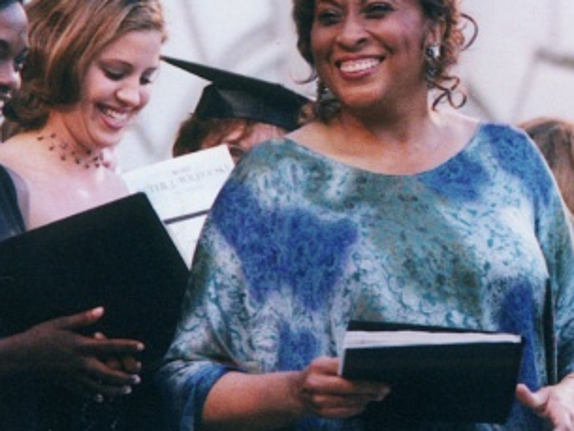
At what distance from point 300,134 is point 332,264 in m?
0.39

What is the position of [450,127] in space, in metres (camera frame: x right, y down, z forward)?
(0.28, -0.15, 6.65)

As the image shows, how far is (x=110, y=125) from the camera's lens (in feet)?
26.4

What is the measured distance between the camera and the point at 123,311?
6.93 metres

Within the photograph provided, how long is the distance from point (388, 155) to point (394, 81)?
0.13m

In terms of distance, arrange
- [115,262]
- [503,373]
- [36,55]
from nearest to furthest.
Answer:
[503,373]
[115,262]
[36,55]

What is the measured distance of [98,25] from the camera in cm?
799

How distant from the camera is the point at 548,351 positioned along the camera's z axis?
6.46 meters

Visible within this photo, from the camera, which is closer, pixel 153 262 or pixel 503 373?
pixel 503 373

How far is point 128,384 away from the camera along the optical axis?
699cm

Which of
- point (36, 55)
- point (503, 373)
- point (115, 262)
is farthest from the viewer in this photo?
point (36, 55)

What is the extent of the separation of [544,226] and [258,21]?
7231 mm

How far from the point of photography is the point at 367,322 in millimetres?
5749

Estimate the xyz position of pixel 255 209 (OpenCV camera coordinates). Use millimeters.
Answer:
(-52, -9, 6370)

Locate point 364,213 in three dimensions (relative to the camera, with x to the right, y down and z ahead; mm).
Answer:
(124, -3, 6290)

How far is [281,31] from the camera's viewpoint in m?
13.8

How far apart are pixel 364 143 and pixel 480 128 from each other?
245 mm

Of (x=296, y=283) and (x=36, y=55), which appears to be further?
(x=36, y=55)

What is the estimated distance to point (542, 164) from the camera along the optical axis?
6.68 meters

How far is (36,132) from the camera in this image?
8.09m

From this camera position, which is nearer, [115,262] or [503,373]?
[503,373]

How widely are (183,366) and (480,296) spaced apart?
494 millimetres

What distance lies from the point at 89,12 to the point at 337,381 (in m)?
2.38
